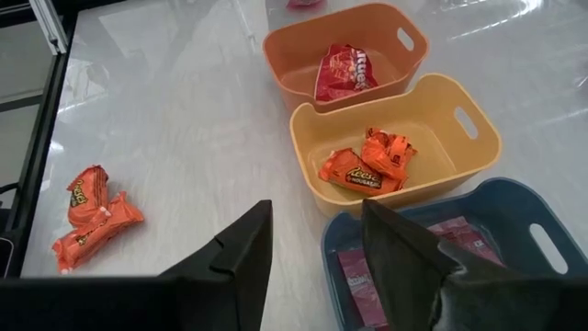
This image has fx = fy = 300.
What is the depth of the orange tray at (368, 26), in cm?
31.5
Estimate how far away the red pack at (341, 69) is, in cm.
32.8
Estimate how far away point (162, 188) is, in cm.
30.1
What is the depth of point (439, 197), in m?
0.252
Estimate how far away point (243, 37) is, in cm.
41.6
